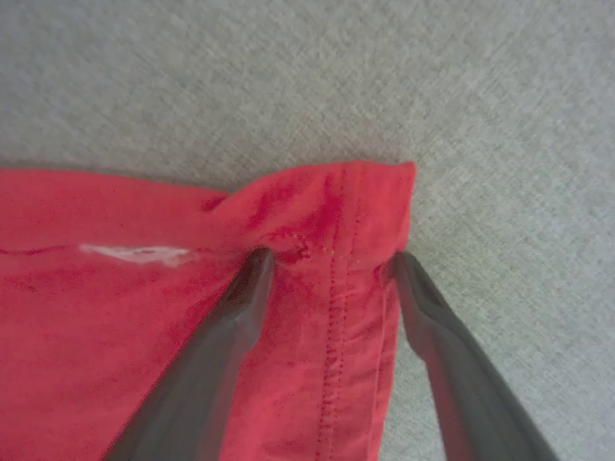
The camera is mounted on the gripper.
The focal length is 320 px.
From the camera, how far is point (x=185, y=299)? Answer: 3.7in
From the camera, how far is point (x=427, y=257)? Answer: 3.7in
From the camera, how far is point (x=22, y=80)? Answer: 2.9in
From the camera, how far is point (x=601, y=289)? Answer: 4.1in
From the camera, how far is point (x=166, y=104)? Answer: 3.0in
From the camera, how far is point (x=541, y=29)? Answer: 3.1in
